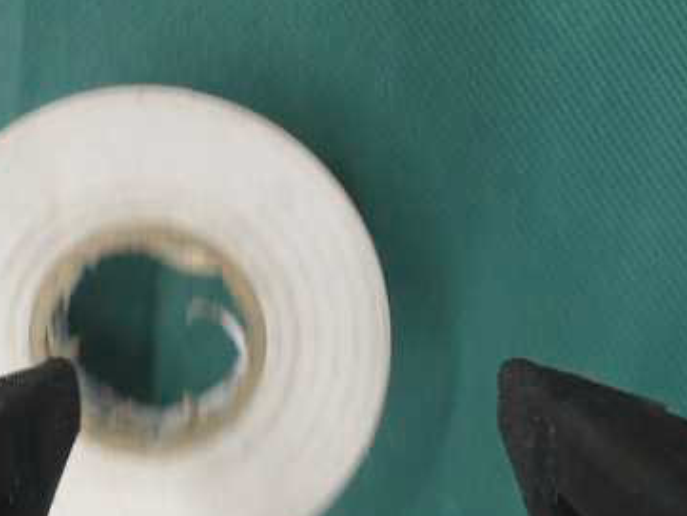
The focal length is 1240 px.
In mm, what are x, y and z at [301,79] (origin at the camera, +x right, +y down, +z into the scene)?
(-7, -29, 202)

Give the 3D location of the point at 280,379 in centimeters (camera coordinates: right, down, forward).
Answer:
(-1.0, 2.0, 20.0)

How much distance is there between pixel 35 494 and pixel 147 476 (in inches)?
2.54

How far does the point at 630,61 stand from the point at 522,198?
0.028m

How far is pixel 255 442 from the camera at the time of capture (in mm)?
201

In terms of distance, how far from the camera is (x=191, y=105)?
192 mm

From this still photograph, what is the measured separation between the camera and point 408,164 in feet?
0.670

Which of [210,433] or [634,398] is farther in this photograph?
[210,433]

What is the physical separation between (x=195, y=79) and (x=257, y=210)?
2.5cm

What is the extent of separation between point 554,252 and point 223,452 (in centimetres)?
6.4

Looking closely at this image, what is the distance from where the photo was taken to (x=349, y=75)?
0.664 feet

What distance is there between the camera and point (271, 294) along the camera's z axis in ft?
0.643

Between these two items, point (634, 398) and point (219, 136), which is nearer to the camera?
point (634, 398)

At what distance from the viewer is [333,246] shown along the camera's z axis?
0.194 meters

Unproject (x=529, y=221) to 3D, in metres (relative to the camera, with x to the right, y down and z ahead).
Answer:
(0.031, -0.006, 0.206)

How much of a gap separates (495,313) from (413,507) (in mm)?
36

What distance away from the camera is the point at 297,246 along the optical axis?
0.637 feet

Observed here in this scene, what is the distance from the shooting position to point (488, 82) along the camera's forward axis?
0.204 meters

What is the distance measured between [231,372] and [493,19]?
0.072 m

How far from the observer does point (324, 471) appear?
0.202 metres
